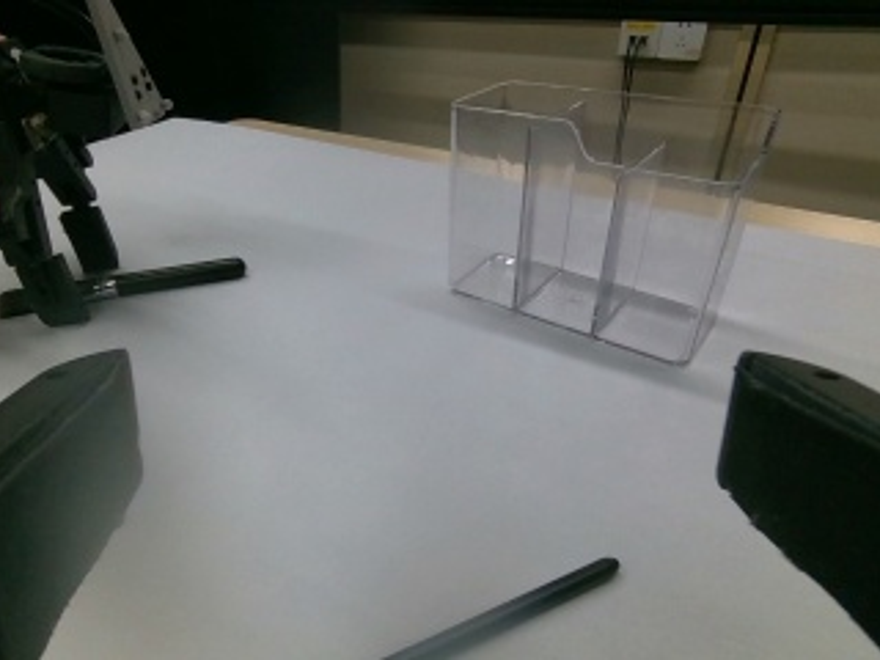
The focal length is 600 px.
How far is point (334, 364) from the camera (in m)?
0.279
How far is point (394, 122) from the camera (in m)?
1.737
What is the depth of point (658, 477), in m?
0.213
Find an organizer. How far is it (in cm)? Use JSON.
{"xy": [603, 174], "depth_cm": 24.5}
